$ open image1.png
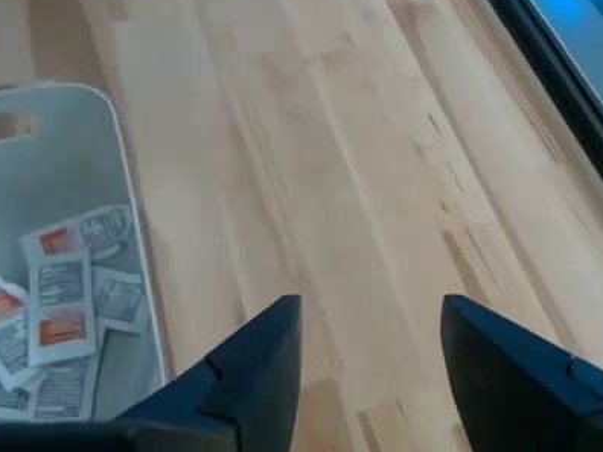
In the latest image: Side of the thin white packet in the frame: left.
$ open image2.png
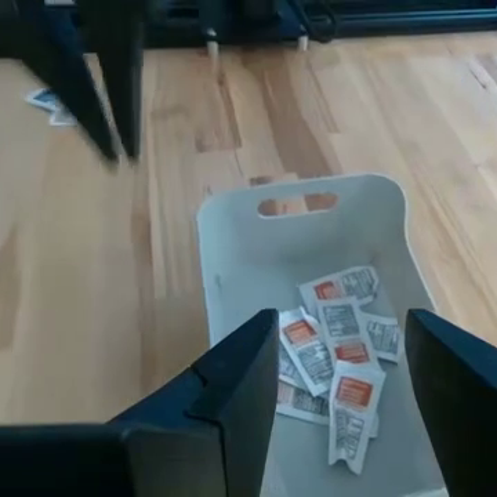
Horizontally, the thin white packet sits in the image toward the right.
